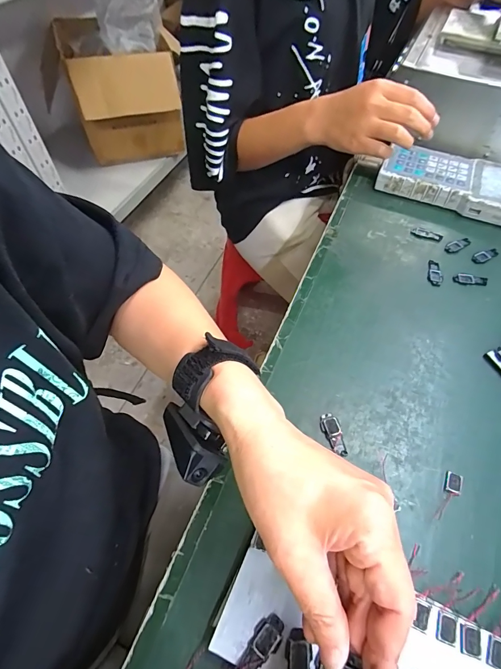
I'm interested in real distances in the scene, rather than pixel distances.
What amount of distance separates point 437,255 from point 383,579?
1.319 feet

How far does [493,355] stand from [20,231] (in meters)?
0.413

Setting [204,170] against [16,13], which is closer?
[204,170]

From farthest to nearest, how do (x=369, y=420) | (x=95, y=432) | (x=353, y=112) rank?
(x=353, y=112), (x=369, y=420), (x=95, y=432)

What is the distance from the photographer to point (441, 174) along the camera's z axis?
1.617 feet

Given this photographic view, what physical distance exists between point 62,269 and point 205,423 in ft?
0.461

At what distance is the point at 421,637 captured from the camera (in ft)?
0.720

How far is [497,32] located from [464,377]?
0.483m

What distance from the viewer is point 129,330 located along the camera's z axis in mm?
305

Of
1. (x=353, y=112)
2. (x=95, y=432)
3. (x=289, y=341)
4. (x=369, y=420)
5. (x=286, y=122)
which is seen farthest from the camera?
(x=286, y=122)

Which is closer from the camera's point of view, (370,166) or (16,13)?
(370,166)

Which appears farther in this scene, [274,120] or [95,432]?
[274,120]

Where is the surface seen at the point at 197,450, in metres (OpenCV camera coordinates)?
(-0.036, 0.081, 0.246)

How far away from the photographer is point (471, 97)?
0.484 m

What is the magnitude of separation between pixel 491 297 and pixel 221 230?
1174mm

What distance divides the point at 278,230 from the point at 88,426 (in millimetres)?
534

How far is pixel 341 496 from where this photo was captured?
171 mm

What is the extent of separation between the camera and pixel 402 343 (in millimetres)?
370

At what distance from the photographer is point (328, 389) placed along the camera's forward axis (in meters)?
0.342

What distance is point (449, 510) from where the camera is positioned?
0.278 metres

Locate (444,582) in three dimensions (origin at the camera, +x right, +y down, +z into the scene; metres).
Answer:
(0.144, 0.183, 0.247)

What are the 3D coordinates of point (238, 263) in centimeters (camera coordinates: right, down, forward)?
(-2.8, -17.7, 91.1)

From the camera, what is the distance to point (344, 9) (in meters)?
0.570
